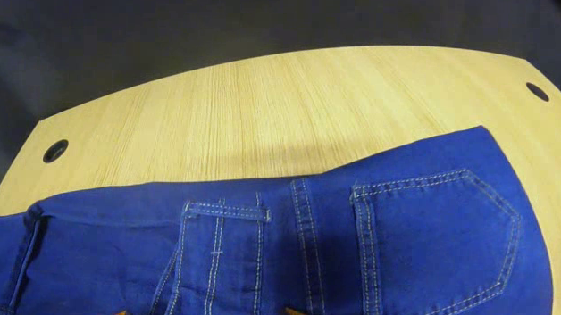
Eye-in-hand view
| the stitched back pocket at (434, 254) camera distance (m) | 0.149 |
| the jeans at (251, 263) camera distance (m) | 0.159 |
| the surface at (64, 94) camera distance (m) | 0.369 |
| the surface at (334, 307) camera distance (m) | 0.138 |
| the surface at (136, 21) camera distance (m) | 0.314 |
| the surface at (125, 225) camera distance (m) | 0.212 |
